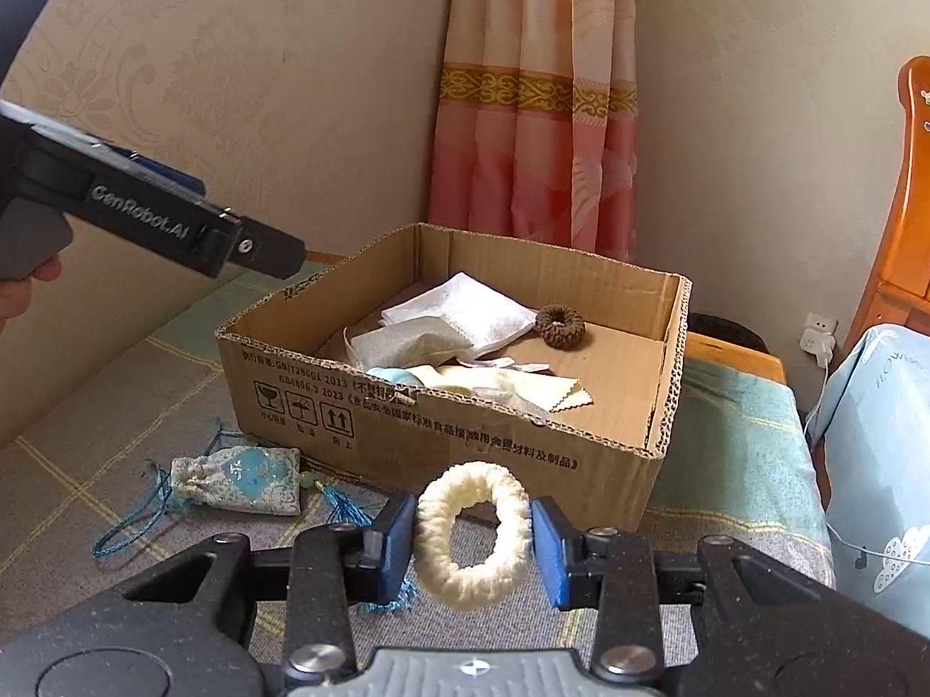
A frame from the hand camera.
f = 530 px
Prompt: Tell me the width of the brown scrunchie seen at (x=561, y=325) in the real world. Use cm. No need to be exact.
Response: approximately 4 centimetres

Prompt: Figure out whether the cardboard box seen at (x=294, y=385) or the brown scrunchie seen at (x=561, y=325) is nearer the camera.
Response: the cardboard box

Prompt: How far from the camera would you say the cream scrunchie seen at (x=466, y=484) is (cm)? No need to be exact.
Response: approximately 15 centimetres

